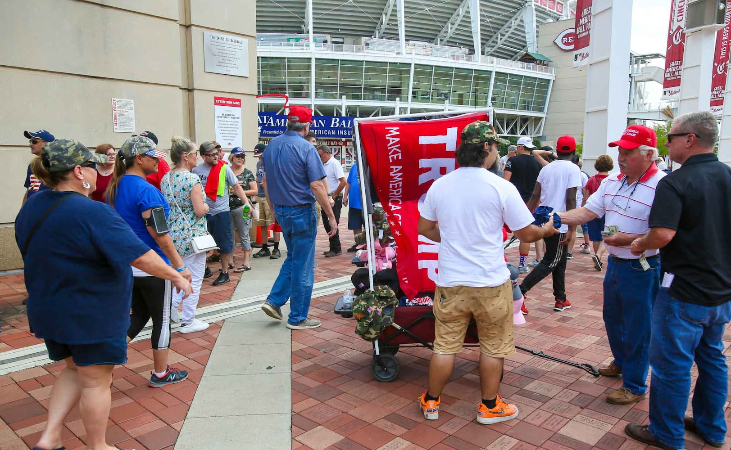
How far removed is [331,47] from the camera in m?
53.5

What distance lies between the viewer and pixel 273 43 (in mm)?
52938

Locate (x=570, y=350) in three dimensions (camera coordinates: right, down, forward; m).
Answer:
(1.82, 1.12, 4.37)

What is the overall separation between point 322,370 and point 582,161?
8873mm

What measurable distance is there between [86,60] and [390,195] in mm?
5881

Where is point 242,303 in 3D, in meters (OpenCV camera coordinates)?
(-1.44, 0.92, 5.75)

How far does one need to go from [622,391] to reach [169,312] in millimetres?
3269

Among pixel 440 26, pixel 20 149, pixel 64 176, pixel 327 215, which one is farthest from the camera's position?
pixel 440 26

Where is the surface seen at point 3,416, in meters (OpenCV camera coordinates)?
(-2.35, 1.25, 3.19)

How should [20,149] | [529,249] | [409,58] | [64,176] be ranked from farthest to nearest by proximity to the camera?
[409,58], [529,249], [20,149], [64,176]

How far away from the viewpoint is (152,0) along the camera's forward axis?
305 inches

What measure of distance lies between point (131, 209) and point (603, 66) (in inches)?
383

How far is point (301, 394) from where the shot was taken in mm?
3531

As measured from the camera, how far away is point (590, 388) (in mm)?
3641

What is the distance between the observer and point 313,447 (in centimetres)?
287

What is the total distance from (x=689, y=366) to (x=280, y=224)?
353cm

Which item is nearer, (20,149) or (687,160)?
(687,160)

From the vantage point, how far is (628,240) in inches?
122

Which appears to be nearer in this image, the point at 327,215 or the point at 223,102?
the point at 327,215

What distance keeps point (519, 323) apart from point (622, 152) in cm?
145

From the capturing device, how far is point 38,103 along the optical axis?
688 centimetres

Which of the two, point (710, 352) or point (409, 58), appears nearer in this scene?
point (710, 352)

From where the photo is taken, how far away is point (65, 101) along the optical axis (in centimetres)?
707
